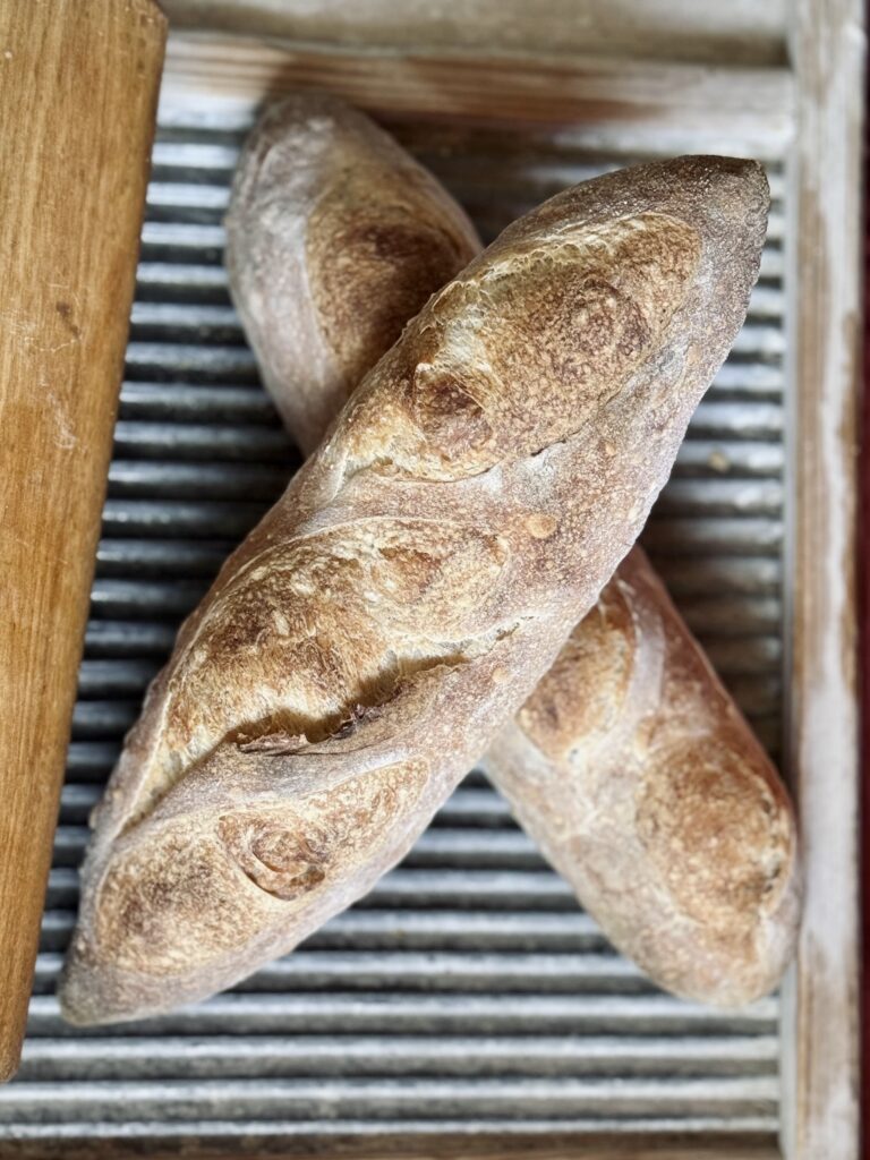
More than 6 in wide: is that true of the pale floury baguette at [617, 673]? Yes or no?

no

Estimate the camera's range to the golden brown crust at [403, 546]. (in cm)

47.3 cm

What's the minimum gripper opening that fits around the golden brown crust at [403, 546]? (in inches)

3.4 in

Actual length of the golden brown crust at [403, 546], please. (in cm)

29.8 cm

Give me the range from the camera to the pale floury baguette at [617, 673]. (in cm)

52.7 cm

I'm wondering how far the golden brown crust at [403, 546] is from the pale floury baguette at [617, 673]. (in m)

0.092 m

